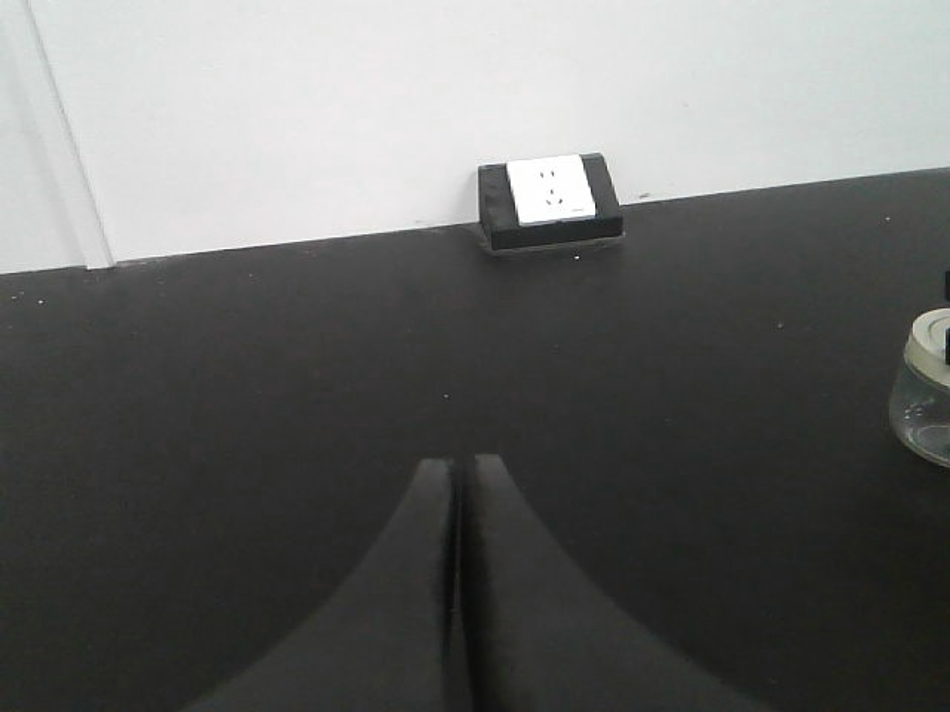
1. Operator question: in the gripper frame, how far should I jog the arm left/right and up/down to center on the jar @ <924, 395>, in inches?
Right by 11.2 inches / down by 5.2 inches
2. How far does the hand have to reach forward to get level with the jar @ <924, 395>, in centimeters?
About 29.3 centimeters
